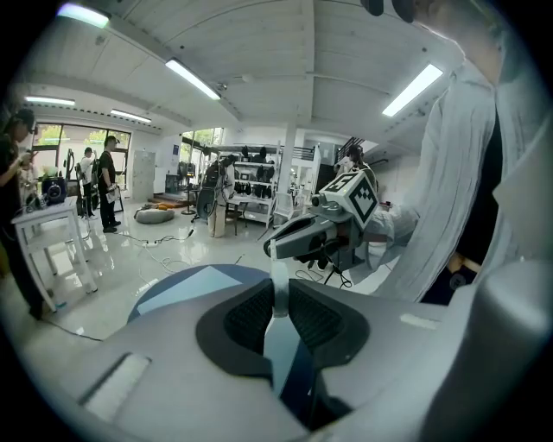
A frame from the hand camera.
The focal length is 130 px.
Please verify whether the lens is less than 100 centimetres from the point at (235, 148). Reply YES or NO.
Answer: NO
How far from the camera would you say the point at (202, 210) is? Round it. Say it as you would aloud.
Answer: one hundred ninety-three centimetres
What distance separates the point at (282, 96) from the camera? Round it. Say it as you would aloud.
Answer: two hundred thirteen centimetres
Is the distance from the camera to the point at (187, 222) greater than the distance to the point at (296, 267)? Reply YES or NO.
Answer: YES
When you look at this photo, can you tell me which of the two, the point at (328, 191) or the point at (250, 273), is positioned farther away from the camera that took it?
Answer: the point at (250, 273)
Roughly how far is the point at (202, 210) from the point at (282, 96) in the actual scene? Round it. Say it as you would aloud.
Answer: two hundred seventy-five centimetres
